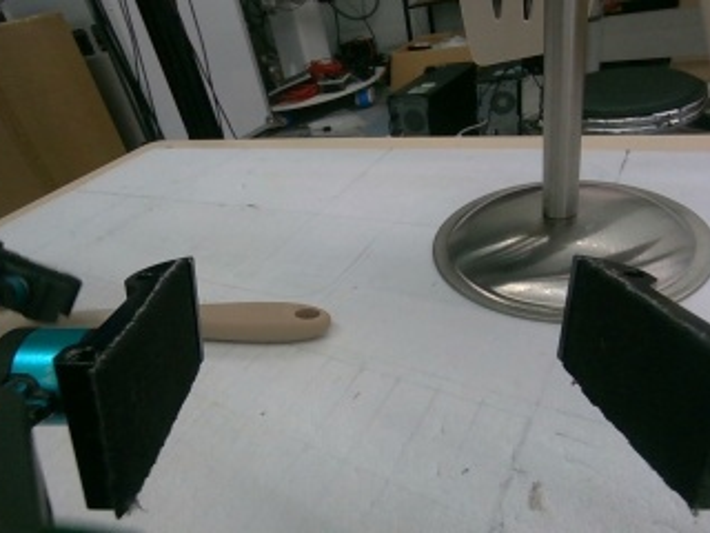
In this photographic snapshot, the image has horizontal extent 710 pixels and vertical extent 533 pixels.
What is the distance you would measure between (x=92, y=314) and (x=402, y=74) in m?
2.463

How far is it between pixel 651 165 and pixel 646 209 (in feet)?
0.256

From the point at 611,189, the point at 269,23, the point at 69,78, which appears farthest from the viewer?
the point at 269,23

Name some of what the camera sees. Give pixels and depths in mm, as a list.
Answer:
- spoon (249, 323): 255 mm

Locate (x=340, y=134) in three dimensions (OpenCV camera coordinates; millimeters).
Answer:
(-78, -690, 2524)

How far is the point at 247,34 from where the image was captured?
2497mm

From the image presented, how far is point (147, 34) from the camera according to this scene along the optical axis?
139.3 cm

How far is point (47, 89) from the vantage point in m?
1.742

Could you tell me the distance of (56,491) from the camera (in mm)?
207

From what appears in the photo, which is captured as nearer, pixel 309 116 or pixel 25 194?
pixel 25 194

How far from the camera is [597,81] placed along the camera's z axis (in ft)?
3.772

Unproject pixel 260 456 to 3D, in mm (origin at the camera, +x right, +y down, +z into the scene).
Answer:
(-40, 80, 201)

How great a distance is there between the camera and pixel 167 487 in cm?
19.8

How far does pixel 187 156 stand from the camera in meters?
0.599

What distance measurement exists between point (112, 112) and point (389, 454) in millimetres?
2239

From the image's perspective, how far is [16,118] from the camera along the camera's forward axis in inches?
65.18

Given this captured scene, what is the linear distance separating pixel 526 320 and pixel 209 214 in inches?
11.79

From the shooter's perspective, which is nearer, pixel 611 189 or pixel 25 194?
pixel 611 189
